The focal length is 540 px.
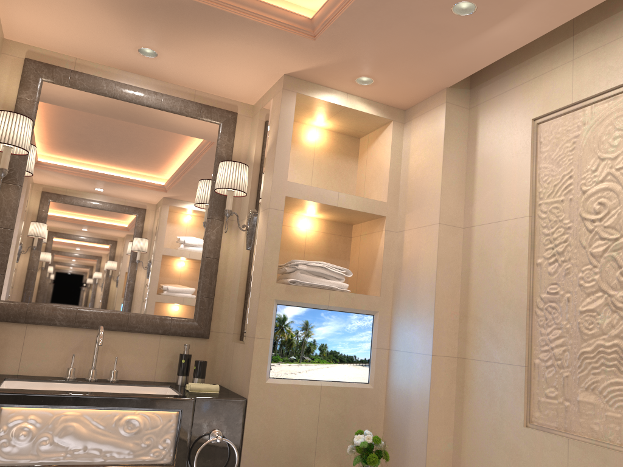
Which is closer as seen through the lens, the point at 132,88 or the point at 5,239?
the point at 5,239

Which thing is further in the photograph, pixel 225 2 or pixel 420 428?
pixel 420 428

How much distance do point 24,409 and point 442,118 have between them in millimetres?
2314

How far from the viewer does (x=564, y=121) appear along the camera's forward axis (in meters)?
2.28

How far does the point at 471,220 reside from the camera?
268cm

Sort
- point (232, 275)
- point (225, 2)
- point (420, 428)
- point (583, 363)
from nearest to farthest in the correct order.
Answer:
point (583, 363) → point (225, 2) → point (420, 428) → point (232, 275)

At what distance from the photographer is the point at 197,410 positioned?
7.96ft

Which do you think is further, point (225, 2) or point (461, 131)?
point (461, 131)

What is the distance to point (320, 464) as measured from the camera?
2650 millimetres

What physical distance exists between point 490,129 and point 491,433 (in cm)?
142

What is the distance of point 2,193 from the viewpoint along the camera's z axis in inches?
103

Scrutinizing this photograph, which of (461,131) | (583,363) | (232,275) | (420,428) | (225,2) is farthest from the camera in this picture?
(232,275)

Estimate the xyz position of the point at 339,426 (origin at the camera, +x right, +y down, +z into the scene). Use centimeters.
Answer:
(14, 97, 272)

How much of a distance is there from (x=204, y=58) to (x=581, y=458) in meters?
2.40

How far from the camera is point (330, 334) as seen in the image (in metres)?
2.78

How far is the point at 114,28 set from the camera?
2.53m

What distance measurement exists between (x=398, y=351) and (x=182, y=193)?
4.76ft

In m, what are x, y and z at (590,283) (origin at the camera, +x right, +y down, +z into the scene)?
(1.06, 0.19, 2.05)

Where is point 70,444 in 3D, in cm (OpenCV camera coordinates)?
(-97, 85, 218)

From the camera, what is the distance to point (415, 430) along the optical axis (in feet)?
8.44

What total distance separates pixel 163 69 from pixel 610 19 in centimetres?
212

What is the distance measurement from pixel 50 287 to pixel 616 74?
267 cm

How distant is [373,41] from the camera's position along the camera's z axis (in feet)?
7.95
